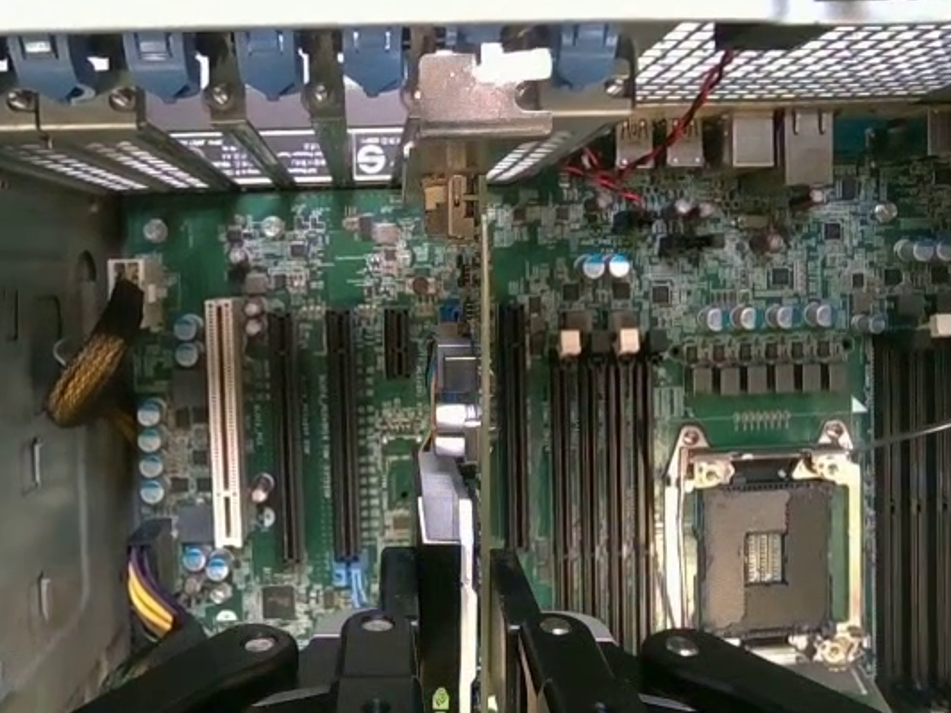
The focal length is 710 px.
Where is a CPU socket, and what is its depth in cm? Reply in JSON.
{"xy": [764, 547], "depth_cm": 26.2}
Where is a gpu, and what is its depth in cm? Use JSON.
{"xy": [446, 486], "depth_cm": 13.6}
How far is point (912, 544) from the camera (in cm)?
26.0
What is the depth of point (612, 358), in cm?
25.3
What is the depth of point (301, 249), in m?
0.254
